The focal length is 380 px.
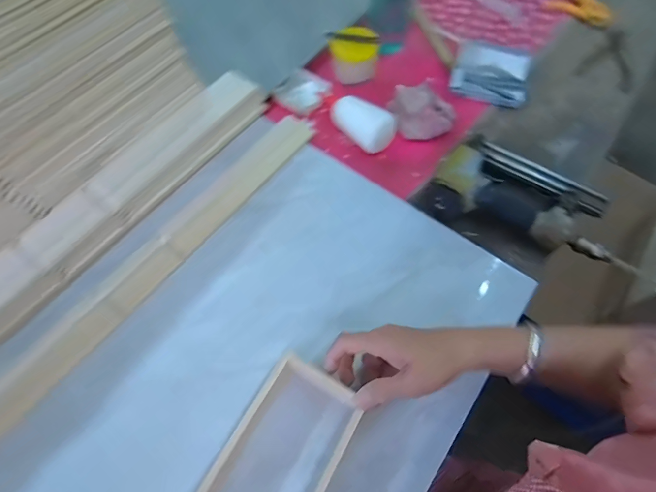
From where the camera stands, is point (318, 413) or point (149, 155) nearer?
point (318, 413)

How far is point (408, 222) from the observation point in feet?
1.76

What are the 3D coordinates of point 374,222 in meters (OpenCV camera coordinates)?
(0.067, -0.033, 0.539)

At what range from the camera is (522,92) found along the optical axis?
0.66 metres

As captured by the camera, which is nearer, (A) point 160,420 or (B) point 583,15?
(A) point 160,420

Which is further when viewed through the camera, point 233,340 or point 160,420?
point 233,340

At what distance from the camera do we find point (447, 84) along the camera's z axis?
67.4cm

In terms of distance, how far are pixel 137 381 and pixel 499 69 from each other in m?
0.76

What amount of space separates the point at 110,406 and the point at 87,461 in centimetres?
5.6

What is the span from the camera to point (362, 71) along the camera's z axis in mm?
671

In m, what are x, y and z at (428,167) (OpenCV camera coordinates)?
(0.162, -0.126, 0.605)

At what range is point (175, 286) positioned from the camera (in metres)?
0.54

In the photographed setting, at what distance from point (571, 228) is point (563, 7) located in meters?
0.58

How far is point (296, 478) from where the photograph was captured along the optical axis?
1.381ft

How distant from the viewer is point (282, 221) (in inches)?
22.32

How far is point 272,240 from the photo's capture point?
0.56 meters

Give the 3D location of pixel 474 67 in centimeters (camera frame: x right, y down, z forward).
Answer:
(26.8, -32.5, 68.6)

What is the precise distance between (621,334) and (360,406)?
0.25m

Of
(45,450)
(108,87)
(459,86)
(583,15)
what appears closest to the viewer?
(45,450)

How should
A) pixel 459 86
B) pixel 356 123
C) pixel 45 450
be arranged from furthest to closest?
pixel 459 86 > pixel 356 123 > pixel 45 450

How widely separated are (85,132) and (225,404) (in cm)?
38.9

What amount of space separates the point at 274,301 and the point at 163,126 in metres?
0.29

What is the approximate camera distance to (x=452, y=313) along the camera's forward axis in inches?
19.23
